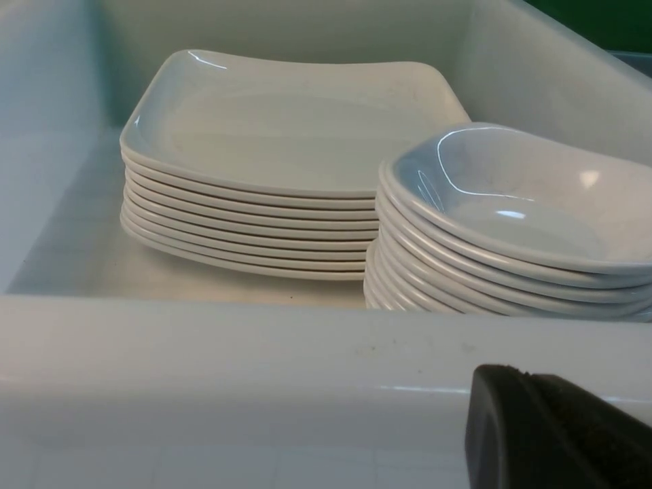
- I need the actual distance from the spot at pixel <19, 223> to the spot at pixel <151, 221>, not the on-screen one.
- 4.2 inches.
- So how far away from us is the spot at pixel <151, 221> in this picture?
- 14.4 inches.
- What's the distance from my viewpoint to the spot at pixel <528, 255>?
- 8.8 inches.
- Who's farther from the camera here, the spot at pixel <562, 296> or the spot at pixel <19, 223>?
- The spot at pixel <19, 223>.
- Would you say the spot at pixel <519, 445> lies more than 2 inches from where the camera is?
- Yes.
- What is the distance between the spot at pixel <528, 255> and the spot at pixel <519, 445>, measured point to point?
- 5.7 inches.
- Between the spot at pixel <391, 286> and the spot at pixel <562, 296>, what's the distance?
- 2.6 inches.
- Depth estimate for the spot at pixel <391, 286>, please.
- 10.2 inches.
